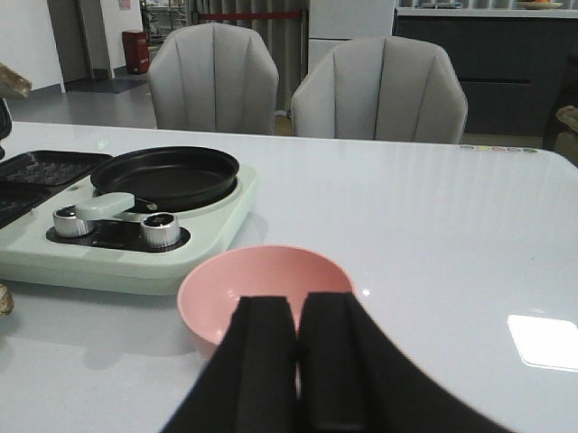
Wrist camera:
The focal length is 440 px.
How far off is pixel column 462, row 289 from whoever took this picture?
Its depth is about 43.6 cm.

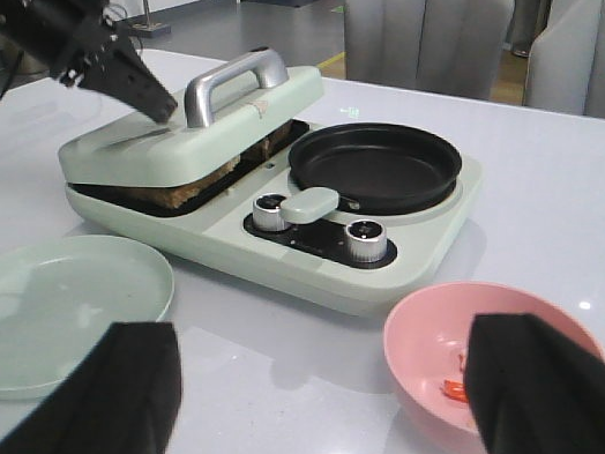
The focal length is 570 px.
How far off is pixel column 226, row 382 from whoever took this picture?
Its depth is about 40.8 cm.

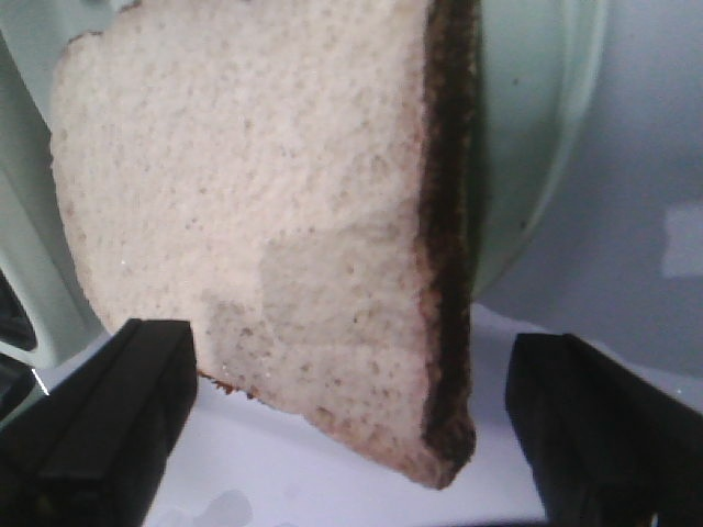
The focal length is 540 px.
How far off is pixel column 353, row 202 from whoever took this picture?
Its depth is about 10.5 cm.

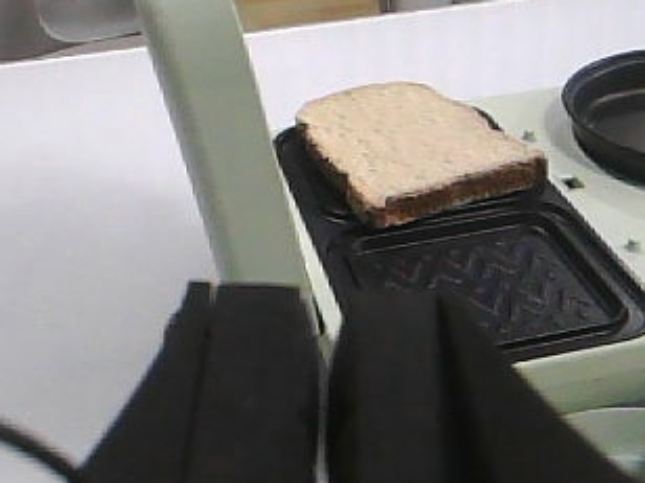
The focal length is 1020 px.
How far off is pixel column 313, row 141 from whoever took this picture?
Its depth is about 58.0 cm.

